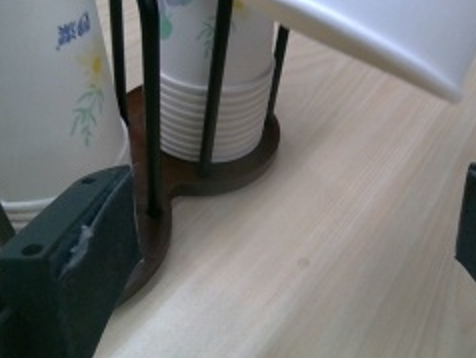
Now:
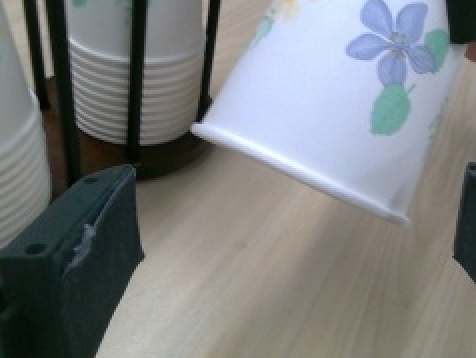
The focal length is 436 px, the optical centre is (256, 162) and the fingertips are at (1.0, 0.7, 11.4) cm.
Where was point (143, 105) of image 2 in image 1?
[217, 128]
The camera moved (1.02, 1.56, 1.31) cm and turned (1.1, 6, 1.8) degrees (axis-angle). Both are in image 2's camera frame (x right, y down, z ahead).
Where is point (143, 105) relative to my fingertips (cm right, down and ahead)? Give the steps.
Match in image 1: (217, 128)
Lens distortion: small
With the camera's turn undone = (217, 128) rotated by (-1.1, -6, -1.8) degrees = (170, 138)
Disparity in y = 138 − 105 = 33 px
Pixels from centre = 138 − 162 = -24 px
Depth = (focal length × move down − pixels from centre × move ahead) / disparity = (436 × 1.56 − (-24) × 1.31) / 33 = (680.16 − (-31.44)) / 33 = 711.6 / 33 = 21.6 cm
Right of the camera = (x − centre x) × depth / focal length = (143 − 256) × 21.6 / 436 = -5.6 cm
Down from the camera = (y − centre y) × depth / focal length = (105 − 162) × 21.6 / 436 = -2.8 cm
Offset = (right, down, depth) − fingertips = (-5.6, -2.8, 21.6) − (1.0, 0.7, 11.4) = (-6.6, -3.5, 10.2) cm
Would closing now pinch that exact spot? no
